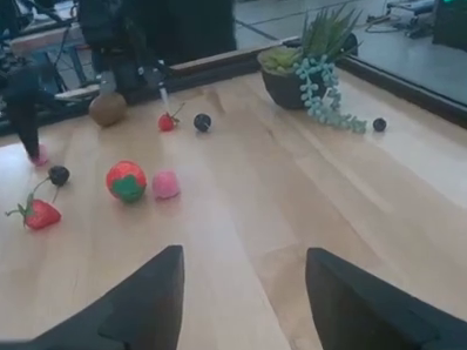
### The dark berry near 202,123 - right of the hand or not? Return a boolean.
false

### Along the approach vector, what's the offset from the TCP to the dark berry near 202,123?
44.0 centimeters more.

